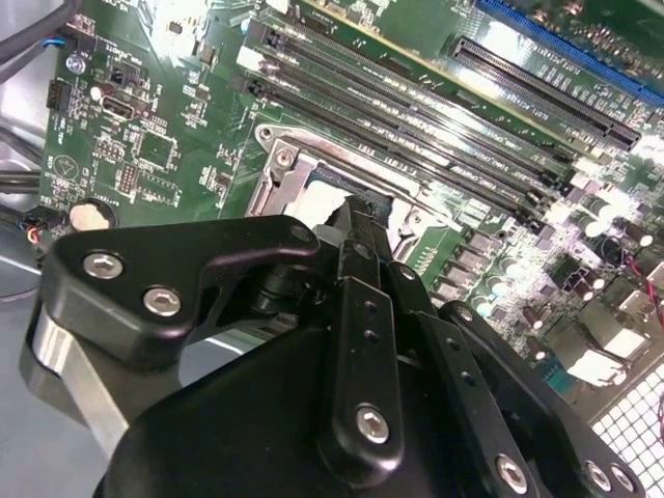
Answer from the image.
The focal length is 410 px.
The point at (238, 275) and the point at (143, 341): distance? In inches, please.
1.2
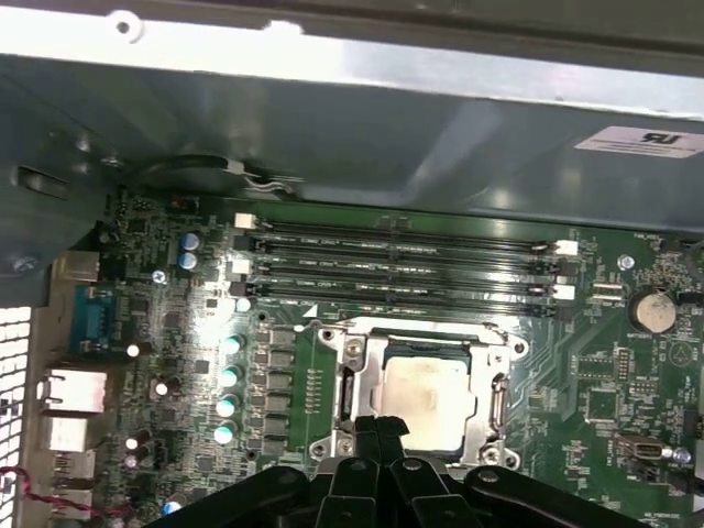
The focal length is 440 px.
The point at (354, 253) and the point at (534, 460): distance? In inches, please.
5.3
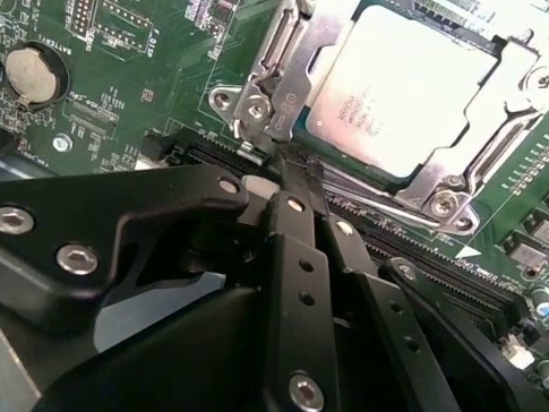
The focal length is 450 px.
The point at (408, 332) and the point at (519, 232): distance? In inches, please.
3.6
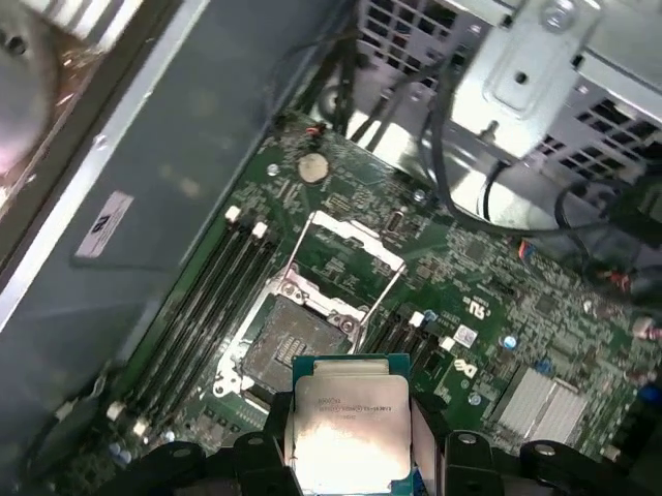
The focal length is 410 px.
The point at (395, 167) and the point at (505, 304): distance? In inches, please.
4.6
